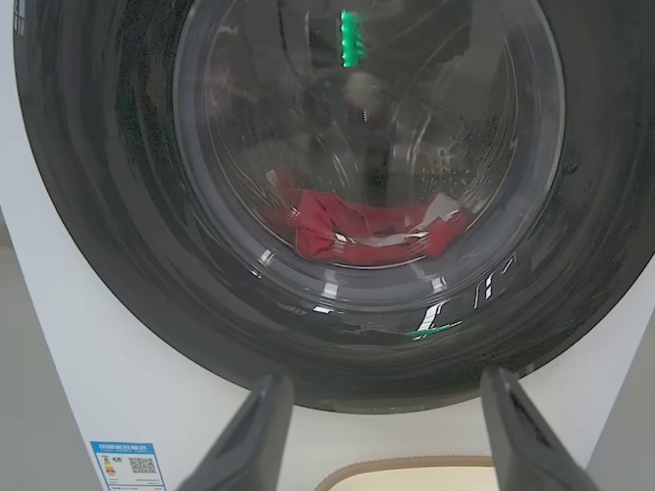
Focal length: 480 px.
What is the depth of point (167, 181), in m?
0.35
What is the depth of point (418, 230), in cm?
44.5
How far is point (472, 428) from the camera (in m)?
0.51
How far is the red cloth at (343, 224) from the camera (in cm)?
43.6
